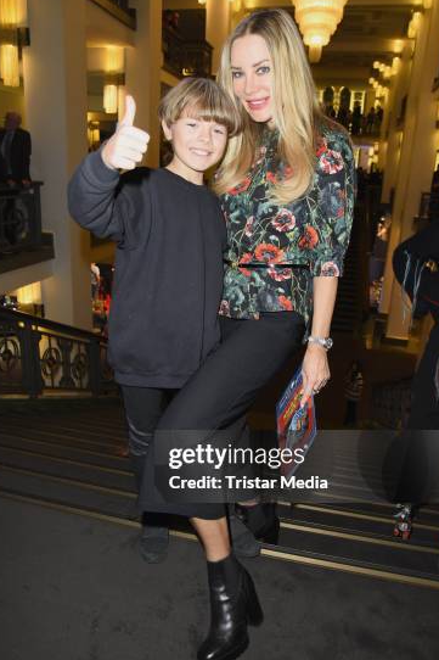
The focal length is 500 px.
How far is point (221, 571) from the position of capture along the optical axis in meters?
1.52

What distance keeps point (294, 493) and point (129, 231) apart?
1495 mm

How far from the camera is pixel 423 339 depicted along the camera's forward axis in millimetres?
13053

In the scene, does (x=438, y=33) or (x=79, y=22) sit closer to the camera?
(x=79, y=22)

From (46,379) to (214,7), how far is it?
34.9ft

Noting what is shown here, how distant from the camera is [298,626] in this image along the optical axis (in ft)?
5.11

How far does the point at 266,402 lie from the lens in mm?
10678

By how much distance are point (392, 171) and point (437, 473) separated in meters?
20.0

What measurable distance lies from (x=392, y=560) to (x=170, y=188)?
158 centimetres

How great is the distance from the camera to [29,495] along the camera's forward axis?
2.14m

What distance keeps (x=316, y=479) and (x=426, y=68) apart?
14482 mm

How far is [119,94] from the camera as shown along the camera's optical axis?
9796 millimetres

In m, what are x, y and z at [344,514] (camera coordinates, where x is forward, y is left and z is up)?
(2.36, -0.59, -0.87)

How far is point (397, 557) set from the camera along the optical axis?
1923 mm

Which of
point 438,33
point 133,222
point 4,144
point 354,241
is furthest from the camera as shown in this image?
point 354,241

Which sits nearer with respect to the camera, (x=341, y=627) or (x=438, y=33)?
(x=341, y=627)

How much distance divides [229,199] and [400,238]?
14068 millimetres

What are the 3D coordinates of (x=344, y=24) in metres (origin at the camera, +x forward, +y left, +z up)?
(18.14, -4.44, 10.81)

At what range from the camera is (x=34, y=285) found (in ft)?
25.0

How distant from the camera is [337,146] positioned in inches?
62.6

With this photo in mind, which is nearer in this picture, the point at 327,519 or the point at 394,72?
the point at 327,519

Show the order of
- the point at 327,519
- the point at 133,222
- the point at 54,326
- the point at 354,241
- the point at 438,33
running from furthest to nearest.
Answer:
the point at 354,241 > the point at 438,33 > the point at 54,326 > the point at 327,519 > the point at 133,222

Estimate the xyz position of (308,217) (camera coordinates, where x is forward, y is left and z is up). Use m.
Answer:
(1.60, -0.28, 0.36)
